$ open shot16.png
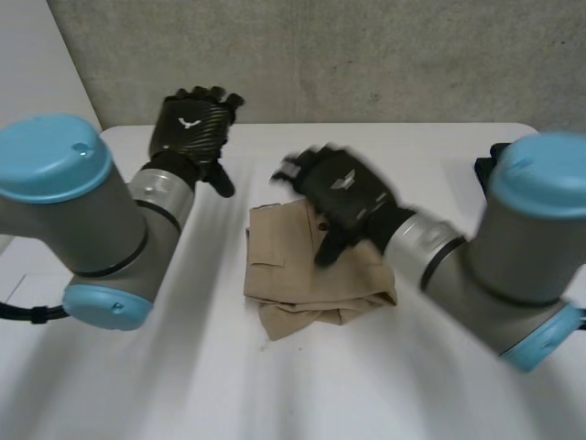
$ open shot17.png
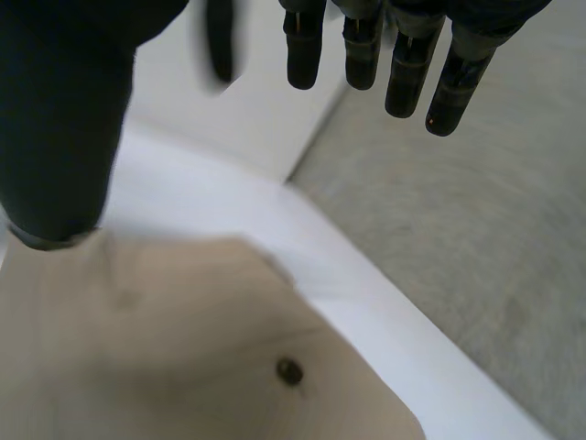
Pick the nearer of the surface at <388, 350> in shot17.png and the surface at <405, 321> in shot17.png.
surface at <388, 350> in shot17.png
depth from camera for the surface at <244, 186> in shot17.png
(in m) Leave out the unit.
0.741
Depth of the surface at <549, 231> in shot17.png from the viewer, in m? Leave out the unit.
0.546
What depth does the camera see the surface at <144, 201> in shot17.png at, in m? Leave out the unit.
0.451
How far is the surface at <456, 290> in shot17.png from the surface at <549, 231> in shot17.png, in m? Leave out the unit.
0.172
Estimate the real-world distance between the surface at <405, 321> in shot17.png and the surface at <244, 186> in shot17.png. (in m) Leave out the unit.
0.400
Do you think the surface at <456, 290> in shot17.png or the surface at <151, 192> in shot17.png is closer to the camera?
surface at <151, 192> in shot17.png
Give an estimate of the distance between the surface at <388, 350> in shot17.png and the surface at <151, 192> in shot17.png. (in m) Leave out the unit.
0.372
